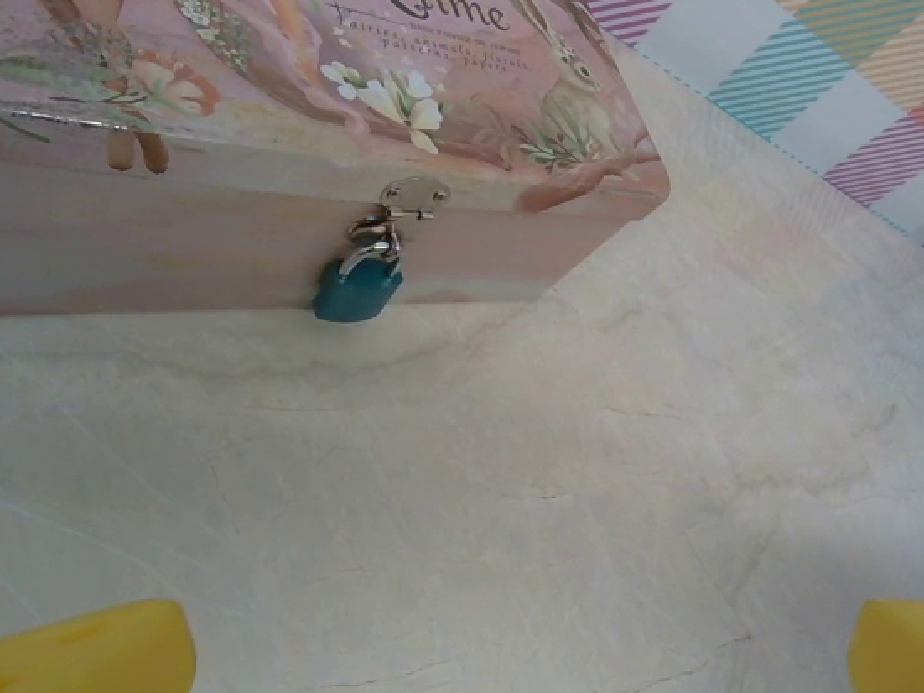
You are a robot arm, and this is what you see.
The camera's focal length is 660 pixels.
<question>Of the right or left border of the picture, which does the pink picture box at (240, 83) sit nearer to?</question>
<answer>Left.</answer>
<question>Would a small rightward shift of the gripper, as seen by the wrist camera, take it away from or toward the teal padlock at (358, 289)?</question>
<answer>Away from.</answer>
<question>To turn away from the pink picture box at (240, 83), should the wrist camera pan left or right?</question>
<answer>Right.</answer>
